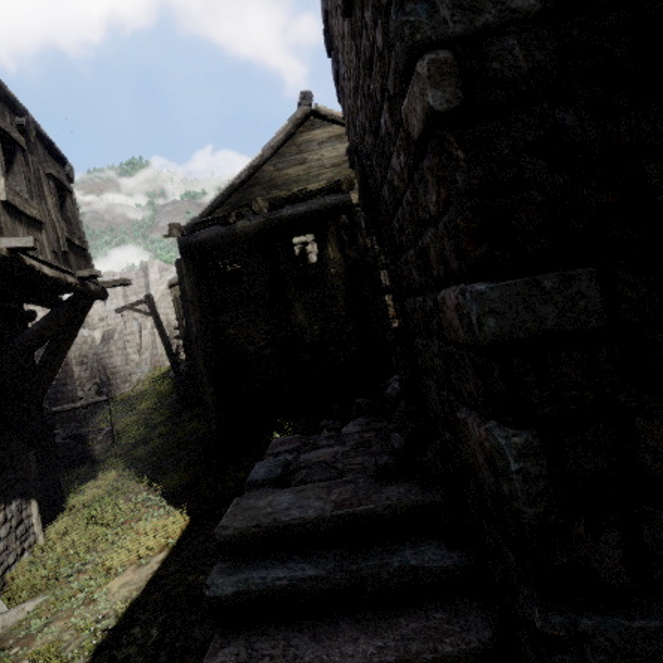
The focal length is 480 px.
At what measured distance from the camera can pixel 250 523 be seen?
188 inches

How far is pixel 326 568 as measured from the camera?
4.28m

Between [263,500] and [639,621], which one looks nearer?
[639,621]

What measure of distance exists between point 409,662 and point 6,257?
5804 millimetres

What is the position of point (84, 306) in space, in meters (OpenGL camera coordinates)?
(-5.13, 0.53, -9.44)

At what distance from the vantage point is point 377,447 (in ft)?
22.1

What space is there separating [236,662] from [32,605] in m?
5.15

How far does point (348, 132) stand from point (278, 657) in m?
7.23

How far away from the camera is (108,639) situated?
5763mm

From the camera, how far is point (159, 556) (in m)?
7.53

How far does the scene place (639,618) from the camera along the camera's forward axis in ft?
8.31

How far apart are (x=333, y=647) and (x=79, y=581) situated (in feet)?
17.9

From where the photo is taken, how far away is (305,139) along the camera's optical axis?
14.0 metres

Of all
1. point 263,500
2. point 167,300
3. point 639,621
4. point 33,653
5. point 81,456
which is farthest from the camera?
point 167,300

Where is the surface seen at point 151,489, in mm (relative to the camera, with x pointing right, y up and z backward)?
(-4140, -3567, -10862)

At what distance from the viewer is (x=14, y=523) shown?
8.72m

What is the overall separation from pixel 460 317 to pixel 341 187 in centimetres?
979

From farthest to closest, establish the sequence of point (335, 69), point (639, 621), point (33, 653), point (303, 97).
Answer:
1. point (303, 97)
2. point (335, 69)
3. point (33, 653)
4. point (639, 621)

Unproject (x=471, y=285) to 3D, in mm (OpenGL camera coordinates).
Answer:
(705, 244, -2521)

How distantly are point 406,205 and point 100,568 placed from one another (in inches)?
287

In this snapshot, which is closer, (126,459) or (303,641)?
(303,641)

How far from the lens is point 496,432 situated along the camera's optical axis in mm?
2641

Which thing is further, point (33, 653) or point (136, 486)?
point (136, 486)
